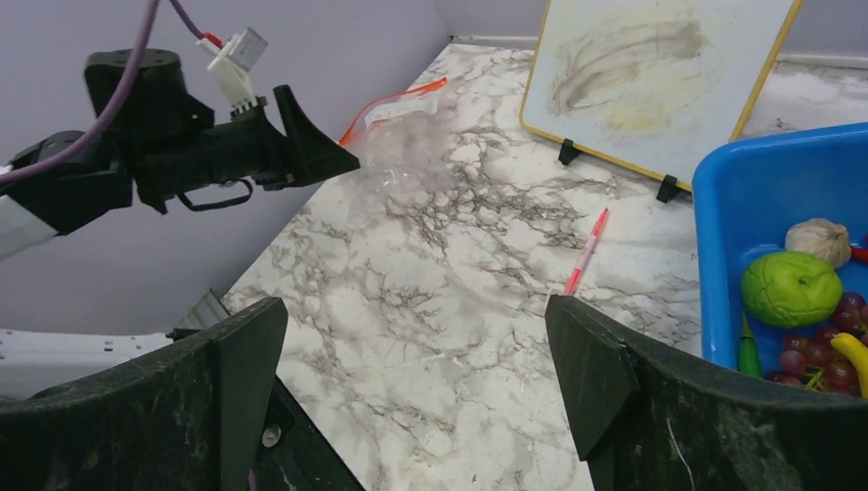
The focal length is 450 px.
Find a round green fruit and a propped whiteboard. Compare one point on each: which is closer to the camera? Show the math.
Round green fruit: at (790, 281), depth ≈ 35.0 cm
Propped whiteboard: at (652, 67), depth ≈ 50.2 cm
Compare the depths: 35.0 < 50.2
Closer to the camera: round green fruit
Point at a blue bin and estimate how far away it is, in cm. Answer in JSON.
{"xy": [776, 181], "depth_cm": 38.3}
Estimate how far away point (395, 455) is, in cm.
50.1
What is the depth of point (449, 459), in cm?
47.2
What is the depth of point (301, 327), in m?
0.681
